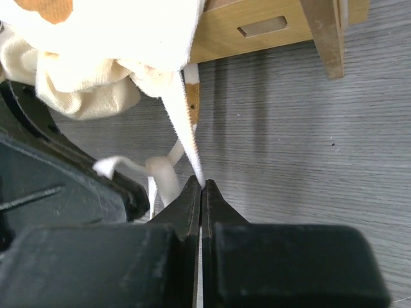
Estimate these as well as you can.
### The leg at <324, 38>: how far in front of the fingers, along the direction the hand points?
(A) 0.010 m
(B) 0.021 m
(B)

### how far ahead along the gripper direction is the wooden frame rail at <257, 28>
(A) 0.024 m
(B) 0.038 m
(B)

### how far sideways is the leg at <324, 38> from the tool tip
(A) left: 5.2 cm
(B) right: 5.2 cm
(B)

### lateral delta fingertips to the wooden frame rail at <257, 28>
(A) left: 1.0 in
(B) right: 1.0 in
(B)

